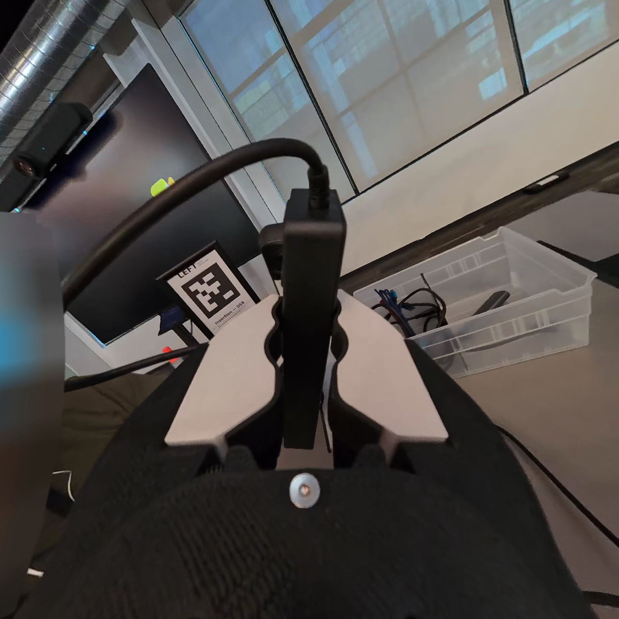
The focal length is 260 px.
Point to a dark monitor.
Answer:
[134, 201]

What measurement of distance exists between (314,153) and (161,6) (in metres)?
3.47

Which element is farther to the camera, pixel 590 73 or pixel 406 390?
pixel 590 73

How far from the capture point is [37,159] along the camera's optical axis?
1344 mm

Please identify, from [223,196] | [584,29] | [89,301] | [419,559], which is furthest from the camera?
[584,29]

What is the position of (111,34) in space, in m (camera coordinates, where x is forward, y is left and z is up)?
(2.058, 1.567, 2.183)

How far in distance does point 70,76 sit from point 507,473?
3297 mm

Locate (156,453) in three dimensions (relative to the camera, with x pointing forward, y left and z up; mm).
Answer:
(60, 35, -33)

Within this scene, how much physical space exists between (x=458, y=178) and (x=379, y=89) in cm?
107.1

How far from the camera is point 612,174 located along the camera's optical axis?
1.92m

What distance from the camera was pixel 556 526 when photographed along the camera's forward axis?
8.35 inches

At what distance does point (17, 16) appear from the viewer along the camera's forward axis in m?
2.05

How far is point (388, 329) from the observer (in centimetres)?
10.1

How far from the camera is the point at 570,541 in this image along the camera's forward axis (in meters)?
0.20

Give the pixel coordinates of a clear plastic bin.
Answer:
[502, 318]

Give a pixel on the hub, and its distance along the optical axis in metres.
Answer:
[311,268], 0.098 metres

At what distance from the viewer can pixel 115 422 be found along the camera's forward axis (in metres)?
0.35

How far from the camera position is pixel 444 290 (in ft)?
1.64

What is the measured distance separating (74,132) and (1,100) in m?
1.57
